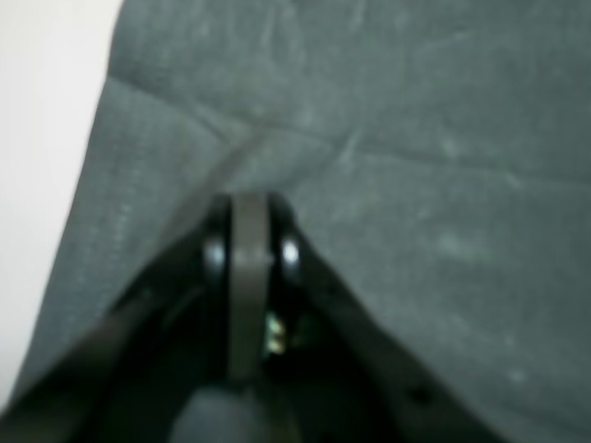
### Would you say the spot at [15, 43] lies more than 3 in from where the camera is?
yes

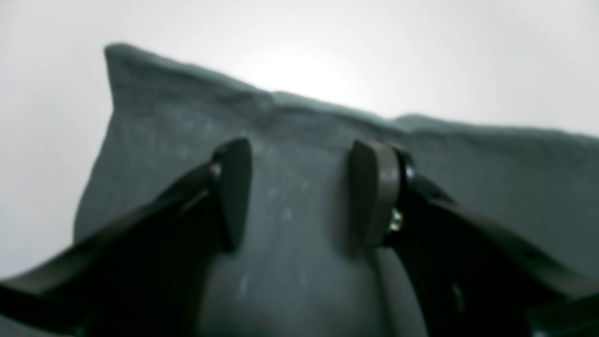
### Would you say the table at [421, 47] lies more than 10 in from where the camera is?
no

